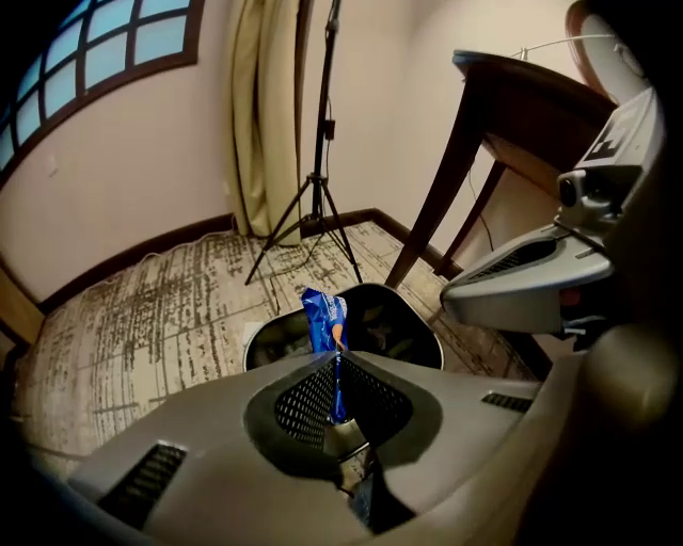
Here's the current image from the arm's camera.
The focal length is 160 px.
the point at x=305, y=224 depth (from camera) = 83.8 cm
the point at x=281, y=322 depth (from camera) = 23.0 cm
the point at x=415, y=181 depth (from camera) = 77.2 cm
